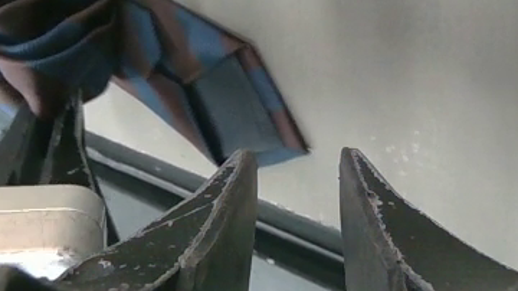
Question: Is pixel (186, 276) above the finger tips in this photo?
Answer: No.

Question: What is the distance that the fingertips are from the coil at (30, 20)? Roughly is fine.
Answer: 14 cm.

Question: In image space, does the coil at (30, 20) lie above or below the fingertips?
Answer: Above.

